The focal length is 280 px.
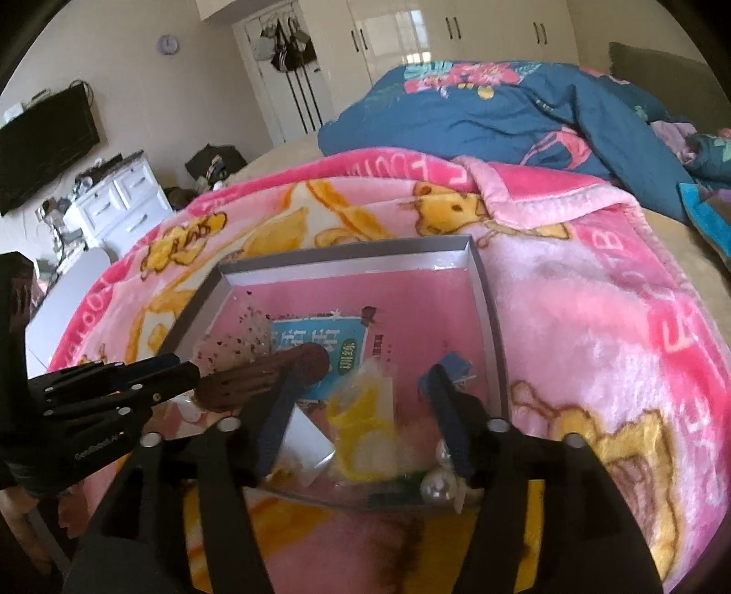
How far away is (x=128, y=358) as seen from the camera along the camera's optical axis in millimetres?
285

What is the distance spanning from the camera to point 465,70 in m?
0.35

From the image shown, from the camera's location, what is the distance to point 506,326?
0.656ft

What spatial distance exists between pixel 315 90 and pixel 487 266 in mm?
3208

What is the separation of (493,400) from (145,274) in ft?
1.98

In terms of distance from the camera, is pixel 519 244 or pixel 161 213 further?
pixel 161 213

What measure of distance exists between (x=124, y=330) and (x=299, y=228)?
34.5cm

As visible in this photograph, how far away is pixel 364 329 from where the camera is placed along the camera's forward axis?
0.785 ft

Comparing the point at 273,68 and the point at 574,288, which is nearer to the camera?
the point at 574,288

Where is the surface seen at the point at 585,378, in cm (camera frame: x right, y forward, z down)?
(16.0, 15.0, 5.7)

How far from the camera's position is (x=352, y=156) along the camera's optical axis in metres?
0.44

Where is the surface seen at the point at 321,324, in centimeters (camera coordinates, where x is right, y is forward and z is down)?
(-3.8, 25.4, 2.2)

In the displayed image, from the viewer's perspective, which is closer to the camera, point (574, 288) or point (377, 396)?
point (377, 396)

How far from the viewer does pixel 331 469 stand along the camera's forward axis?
0.484ft

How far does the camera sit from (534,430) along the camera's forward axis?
0.464 ft

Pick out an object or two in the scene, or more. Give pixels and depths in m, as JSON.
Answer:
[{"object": "hair clip", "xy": [265, 375], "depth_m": 0.190}, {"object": "blue quilt", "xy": [503, 101], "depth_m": 0.324}]

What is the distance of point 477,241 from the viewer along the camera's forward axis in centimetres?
27.8

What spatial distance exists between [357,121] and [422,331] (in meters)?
0.47
